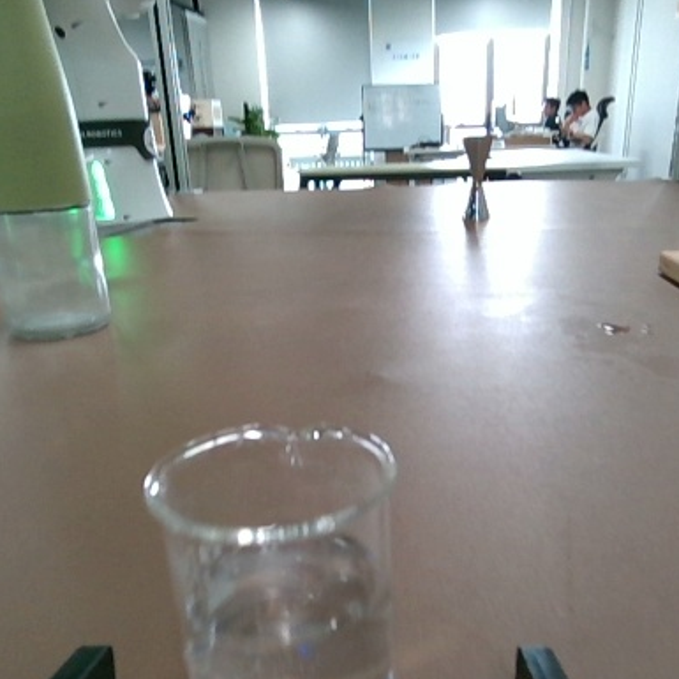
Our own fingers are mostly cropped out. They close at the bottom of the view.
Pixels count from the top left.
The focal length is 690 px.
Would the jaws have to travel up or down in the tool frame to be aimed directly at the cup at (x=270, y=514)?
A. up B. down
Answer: A. up
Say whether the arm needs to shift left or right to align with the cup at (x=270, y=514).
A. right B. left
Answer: B. left
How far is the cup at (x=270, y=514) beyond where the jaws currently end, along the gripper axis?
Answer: 5 millimeters
